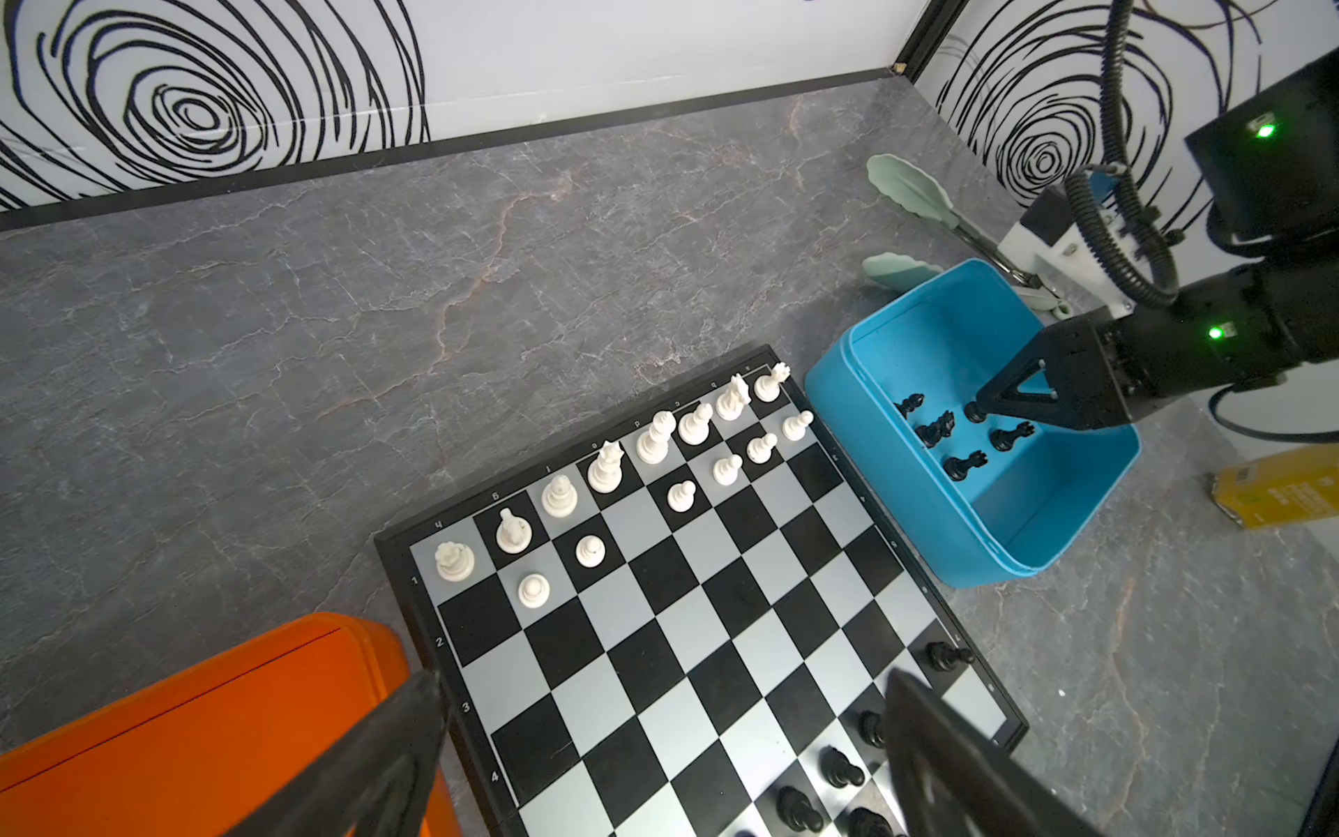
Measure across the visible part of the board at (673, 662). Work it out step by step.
True size ≈ 27.9 cm
Opposite edges: (466, 769), (905, 544)
Size in the image = √((905 − 466)² + (769 − 544)²) = 493 px
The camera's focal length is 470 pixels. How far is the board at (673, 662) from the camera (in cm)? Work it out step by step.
Depth = focal length × true size ÷ size in the image = 470 × 27.9 ÷ 493 = 26.6 cm
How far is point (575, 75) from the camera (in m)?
0.425
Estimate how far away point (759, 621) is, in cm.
27.1
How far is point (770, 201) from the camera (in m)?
0.442
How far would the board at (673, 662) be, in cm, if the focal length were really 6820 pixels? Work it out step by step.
Depth = focal length × true size ÷ size in the image = 6820 × 27.9 ÷ 493 = 386.0 cm
